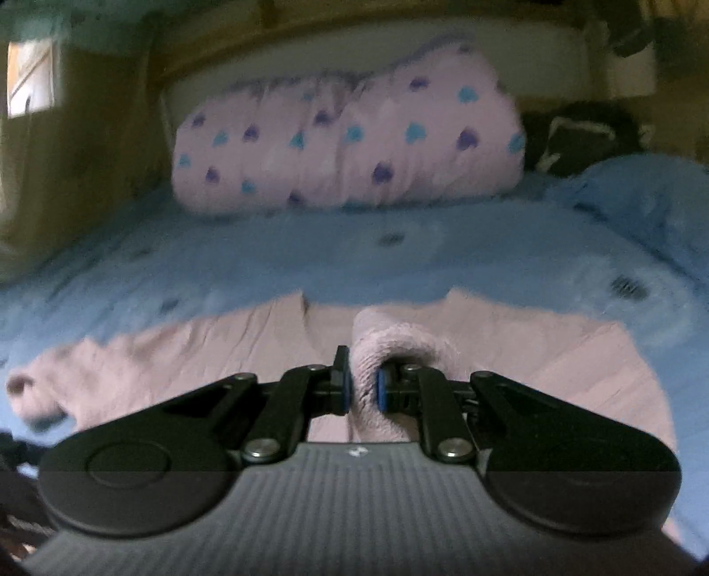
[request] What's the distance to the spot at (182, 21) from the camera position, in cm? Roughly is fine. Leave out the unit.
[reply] 98
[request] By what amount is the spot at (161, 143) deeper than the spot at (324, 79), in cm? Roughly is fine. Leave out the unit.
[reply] 51
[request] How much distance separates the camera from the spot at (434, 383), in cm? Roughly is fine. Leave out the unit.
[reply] 9
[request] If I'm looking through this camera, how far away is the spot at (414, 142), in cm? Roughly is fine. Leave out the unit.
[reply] 60
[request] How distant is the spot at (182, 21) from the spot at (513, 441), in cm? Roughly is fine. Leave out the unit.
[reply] 170
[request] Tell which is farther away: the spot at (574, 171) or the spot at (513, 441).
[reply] spot at (574, 171)
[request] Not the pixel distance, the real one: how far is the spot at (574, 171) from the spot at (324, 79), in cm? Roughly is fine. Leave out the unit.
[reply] 74
